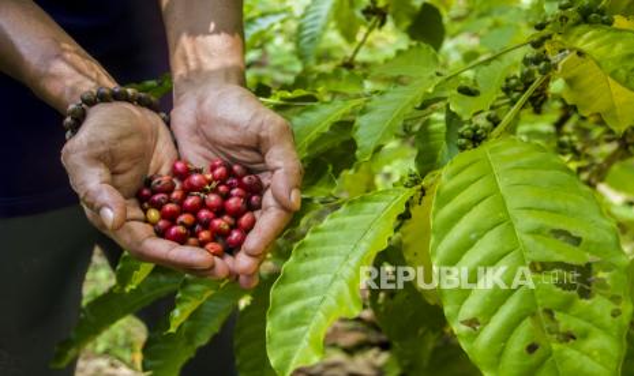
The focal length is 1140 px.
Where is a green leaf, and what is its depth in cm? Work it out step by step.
Position in the image: (113, 312)
Opposite edges: (51, 364), (175, 271)
Size in the image = √((175 - 51)² + (364 - 271)²) = 155 px
Real size ≈ 12.2 cm
Distance from the camera = focal length × real size / size in the image = 1140 × 12.2 / 155 = 89.7 cm
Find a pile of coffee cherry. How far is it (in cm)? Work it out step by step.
Position in the image: (203, 205)
Opposite edges: (139, 202), (261, 206)
Size in the image = √((261 - 139)² + (206 - 202)²) = 122 px
Real size ≈ 9.4 cm
Distance from the camera = focal length × real size / size in the image = 1140 × 9.4 / 122 = 87.8 cm
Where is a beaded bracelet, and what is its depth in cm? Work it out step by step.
Position in the image: (105, 98)
Opposite edges: (66, 113), (156, 98)
Size in the image = √((156 - 66)² + (113 - 98)²) = 91 px
Real size ≈ 6.9 cm
Distance from the camera = focal length × real size / size in the image = 1140 × 6.9 / 91 = 86.4 cm
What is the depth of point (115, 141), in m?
0.848
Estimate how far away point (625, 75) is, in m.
0.726
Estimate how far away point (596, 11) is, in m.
0.770
